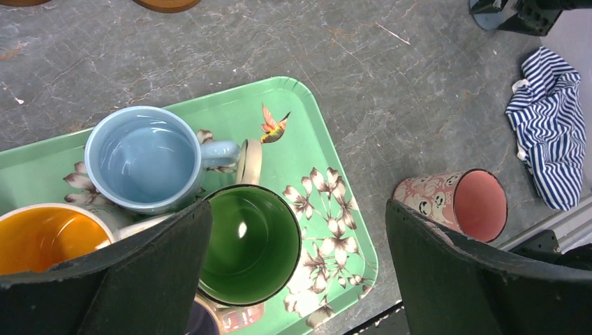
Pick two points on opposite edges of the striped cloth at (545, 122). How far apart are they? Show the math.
True span: about 31.0 cm
Edges: (539, 48), (553, 208)
Span in the image = sqrt((553 - 539)^2 + (208 - 48)^2) = 161 px
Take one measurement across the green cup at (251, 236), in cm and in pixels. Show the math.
True span: about 14.6 cm
Edges: (247, 305), (257, 141)
Span in the image = sqrt((257 - 247)^2 + (305 - 141)^2) = 164 px
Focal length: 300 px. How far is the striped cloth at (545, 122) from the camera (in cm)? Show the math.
Depth = focal length * true span / span in the image = 300 * 31.0 / 161 = 57.8 cm
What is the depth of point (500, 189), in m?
0.361
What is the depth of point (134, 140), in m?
0.327
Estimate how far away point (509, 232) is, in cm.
52.2
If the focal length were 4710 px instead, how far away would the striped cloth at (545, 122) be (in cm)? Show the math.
Depth = focal length * true span / span in the image = 4710 * 31.0 / 161 = 906.9 cm
